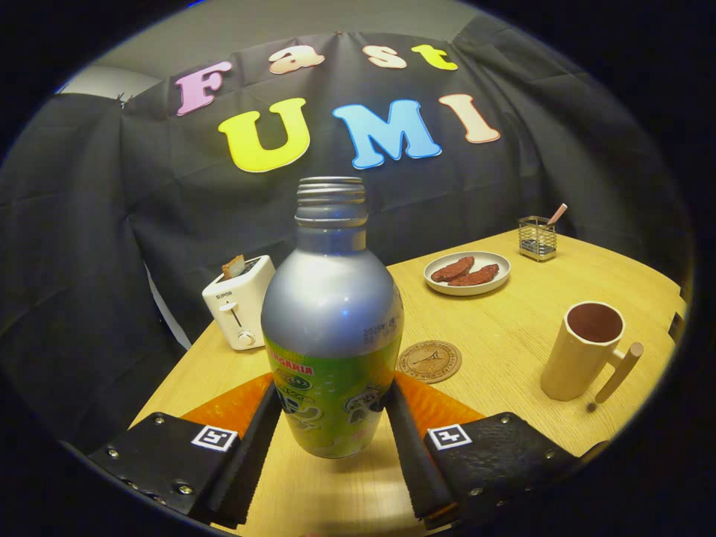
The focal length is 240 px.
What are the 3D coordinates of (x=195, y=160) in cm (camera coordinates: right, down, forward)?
(-52.5, -42.5, 60.6)

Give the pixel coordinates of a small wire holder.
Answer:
(536,239)

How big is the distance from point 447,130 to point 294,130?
53.7cm

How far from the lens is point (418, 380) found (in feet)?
0.412

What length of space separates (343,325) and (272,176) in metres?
0.733

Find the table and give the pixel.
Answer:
(520, 336)

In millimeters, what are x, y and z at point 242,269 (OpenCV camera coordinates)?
(-247, 1, 486)

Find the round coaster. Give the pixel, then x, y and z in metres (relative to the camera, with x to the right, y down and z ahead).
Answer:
(429, 360), at (0.099, 0.139, 0.297)

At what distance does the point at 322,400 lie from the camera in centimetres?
9.4

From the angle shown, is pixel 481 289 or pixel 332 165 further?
pixel 332 165

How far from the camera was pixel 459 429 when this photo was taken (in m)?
0.067

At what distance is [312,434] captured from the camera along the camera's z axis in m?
0.109

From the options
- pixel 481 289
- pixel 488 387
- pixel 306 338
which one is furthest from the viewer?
pixel 481 289

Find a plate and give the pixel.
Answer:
[467, 274]

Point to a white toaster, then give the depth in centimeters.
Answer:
[239,312], 38.2 centimeters

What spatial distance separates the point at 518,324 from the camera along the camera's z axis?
0.309 meters

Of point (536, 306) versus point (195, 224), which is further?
point (195, 224)

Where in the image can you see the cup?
(584, 351)

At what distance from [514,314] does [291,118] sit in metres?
0.854

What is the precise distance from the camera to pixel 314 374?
88 mm

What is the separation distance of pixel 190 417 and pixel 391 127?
89.9 cm

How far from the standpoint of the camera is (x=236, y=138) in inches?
24.38

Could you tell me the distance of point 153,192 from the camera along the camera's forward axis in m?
0.593
